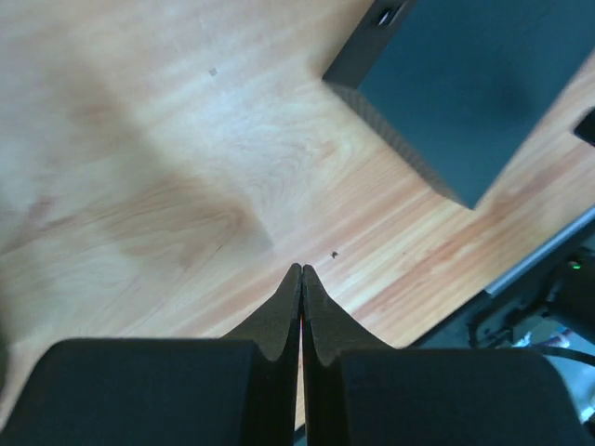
The camera's distance to the surface at (x=137, y=319) comes out to 15.2 centimetres.
In this image, the depth of the surface at (x=115, y=248) is roughly 13.5 centimetres.
How much farther the surface at (x=269, y=252) is than the surface at (x=146, y=166) from the camera: 4.1 centimetres.
The surface at (x=2, y=347) lies at a distance from the surface at (x=128, y=76) of about 10.9 centimetres.
